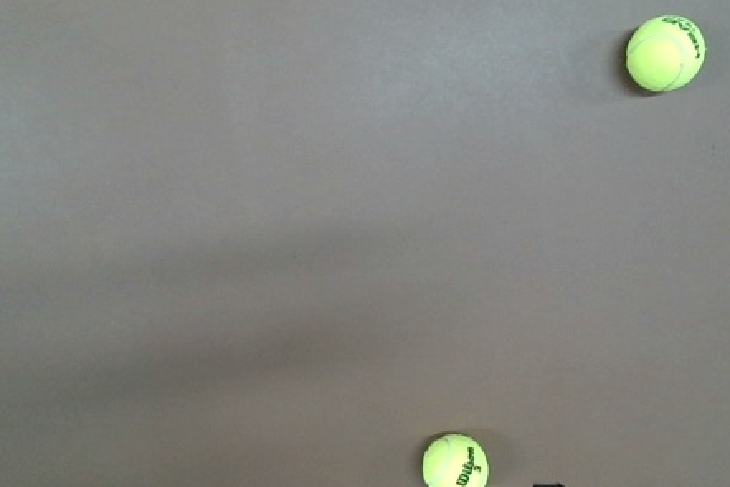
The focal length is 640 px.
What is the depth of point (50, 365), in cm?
67.0
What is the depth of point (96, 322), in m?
0.661
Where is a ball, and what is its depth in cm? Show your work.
Position in the image: (668, 47)
Endpoints: (649, 20), (682, 85)
Span in pixels = √((682 - 649)² + (85 - 20)²) = 73 px
Actual span ≈ 6.5 cm
Distance = focal length × actual span / span in pixels = 640 × 6.5 / 73 = 57.0 cm
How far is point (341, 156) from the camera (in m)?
0.630
